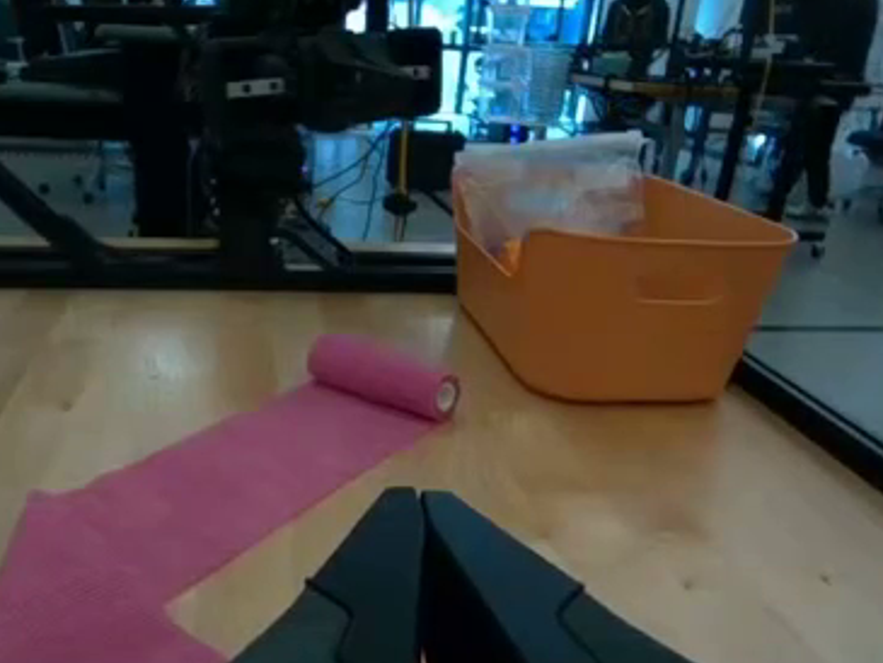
Question: tool tip to the small roll seen at (383, 376), distance please
Answer: 39.9 centimetres

